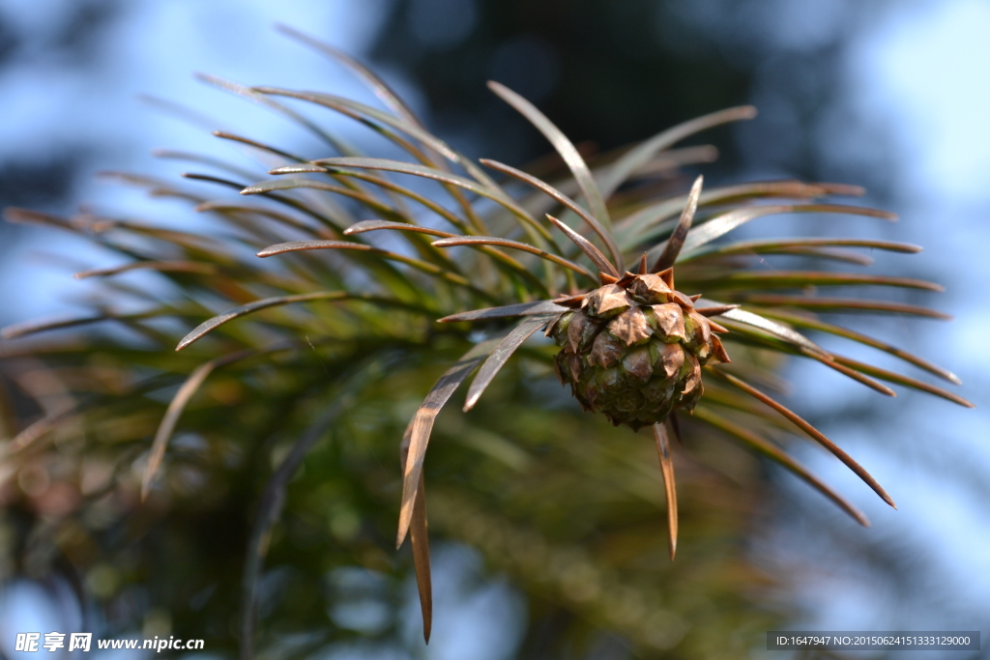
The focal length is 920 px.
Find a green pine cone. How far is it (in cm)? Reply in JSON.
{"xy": [635, 351], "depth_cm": 15.8}
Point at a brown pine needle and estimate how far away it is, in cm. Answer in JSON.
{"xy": [667, 484], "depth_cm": 17.6}
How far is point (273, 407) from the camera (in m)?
0.26
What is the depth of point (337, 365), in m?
0.25
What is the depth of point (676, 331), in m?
0.16
